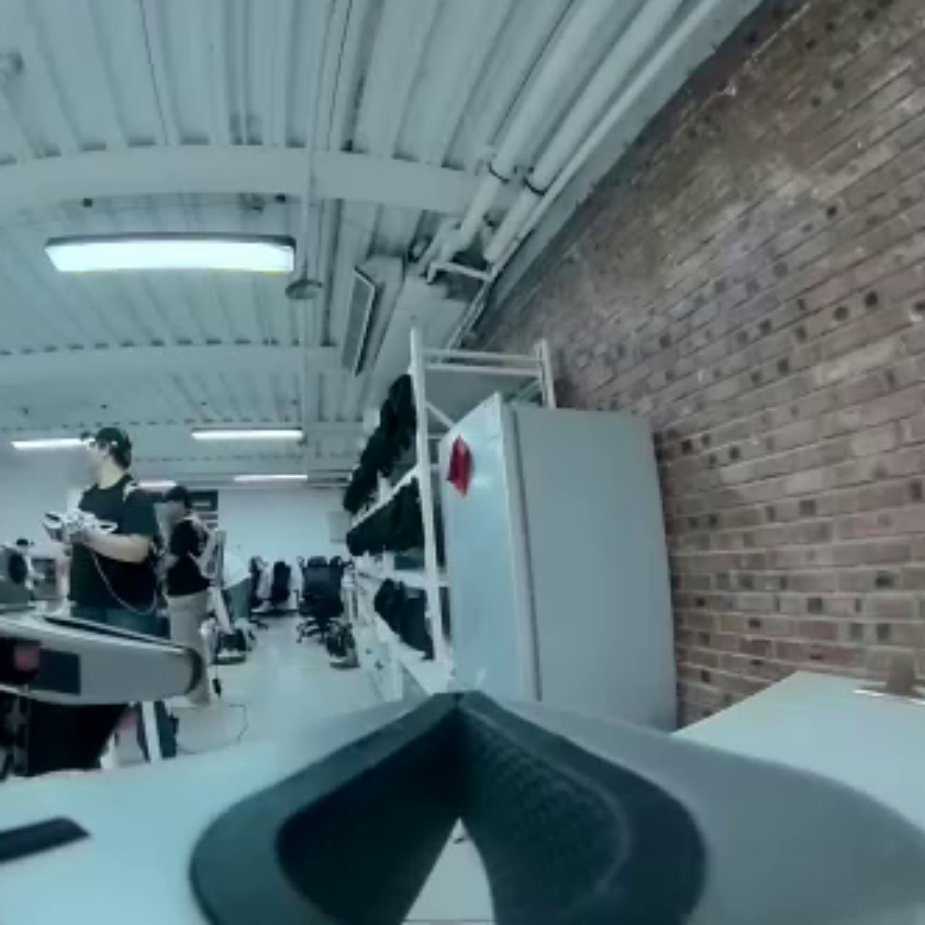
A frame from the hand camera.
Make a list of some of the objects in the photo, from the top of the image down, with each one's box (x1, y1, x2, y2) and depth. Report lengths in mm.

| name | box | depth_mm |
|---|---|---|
| white metal shelf | [355, 330, 556, 699] | 1780 |
| white refrigerator | [436, 397, 676, 729] | 1069 |

